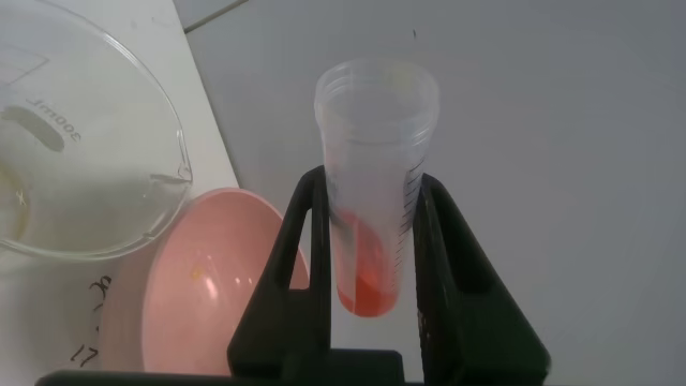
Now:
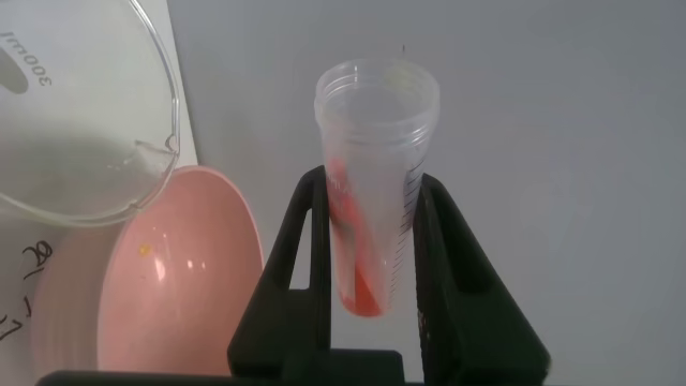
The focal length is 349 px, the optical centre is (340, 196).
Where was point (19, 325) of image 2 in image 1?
[95, 352]
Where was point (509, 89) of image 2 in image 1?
[539, 52]
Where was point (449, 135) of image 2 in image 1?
[480, 114]
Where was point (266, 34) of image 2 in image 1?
[279, 50]
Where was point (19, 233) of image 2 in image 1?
[84, 270]
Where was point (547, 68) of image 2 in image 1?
[579, 19]
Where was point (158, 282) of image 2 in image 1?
[211, 300]
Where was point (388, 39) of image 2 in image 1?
[398, 27]
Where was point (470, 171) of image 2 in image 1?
[509, 147]
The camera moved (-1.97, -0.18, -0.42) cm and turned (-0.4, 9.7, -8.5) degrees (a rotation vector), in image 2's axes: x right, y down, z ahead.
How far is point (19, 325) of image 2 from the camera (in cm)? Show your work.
In image 1: (95, 352)
Lens distortion: small
With the camera's turn undone = (95, 352) rotated by (0.4, -9.7, 8.5) degrees = (-30, 325)
Parallax in x = -30 - 19 = -49 px
Pixels from centre = -30 - 340 = -370 px
Depth = (focal length * move right - pixels from centre * move ahead) / parallax = (349 * (-1.97) - (-370) * (-0.42)) / (-49) = (-687.53 - 155.4) / (-49) = -842.93 / (-49) = 17.2 cm
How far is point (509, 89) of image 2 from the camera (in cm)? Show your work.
In image 1: (539, 52)
Lens distortion: small
With the camera's turn undone = (539, 52) rotated by (0.4, -9.7, 8.5) degrees = (485, 85)
Parallax in x = 485 - 509 = -24 px
Pixels from centre = 485 - 340 = 145 px
Depth = (focal length * move right - pixels from centre * move ahead) / parallax = (349 * (-1.97) - 145 * (-0.42)) / (-24) = (-687.53 - (-60.9)) / (-24) = -626.63 / (-24) = 26.1 cm
